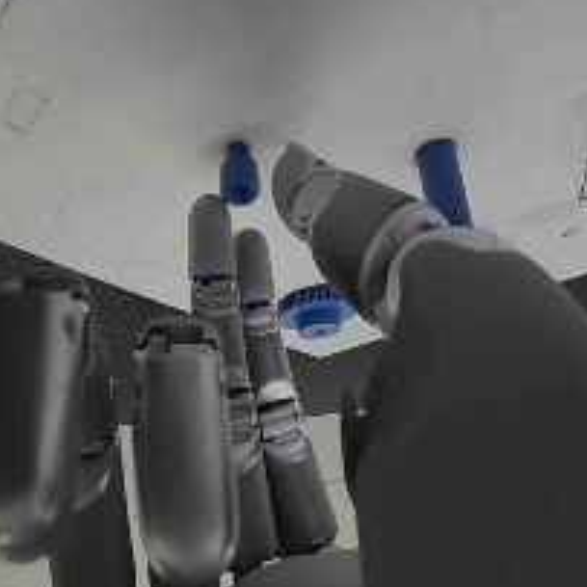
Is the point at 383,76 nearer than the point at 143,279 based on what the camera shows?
Yes

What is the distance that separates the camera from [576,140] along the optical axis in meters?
0.138

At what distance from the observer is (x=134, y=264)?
8.34 inches

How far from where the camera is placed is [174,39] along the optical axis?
0.342ft

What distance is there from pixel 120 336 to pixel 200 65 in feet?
0.865

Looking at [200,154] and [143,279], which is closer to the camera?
[200,154]

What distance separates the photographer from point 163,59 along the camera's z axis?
10.9cm

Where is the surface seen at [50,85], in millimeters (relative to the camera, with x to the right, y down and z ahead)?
(-80, -54, 108)

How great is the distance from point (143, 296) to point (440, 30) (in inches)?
9.15

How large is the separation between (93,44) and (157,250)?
0.363ft

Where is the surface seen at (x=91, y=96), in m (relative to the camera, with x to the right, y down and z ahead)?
(-0.069, -0.053, 0.115)

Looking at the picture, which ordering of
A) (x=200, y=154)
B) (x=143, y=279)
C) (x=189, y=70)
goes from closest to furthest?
(x=189, y=70)
(x=200, y=154)
(x=143, y=279)

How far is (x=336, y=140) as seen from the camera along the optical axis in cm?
14.6

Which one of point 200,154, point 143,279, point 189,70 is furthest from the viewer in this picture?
point 143,279

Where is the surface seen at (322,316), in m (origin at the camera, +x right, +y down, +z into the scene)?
(0.020, 0.013, 0.269)

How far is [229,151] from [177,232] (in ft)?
0.217

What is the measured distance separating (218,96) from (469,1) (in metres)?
0.084

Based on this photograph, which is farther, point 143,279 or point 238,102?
point 143,279

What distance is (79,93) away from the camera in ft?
0.371

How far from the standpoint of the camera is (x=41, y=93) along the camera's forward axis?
10.9 centimetres

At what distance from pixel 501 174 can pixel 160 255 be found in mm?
182

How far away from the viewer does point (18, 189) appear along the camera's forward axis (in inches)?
5.65

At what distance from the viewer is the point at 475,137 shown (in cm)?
14.8
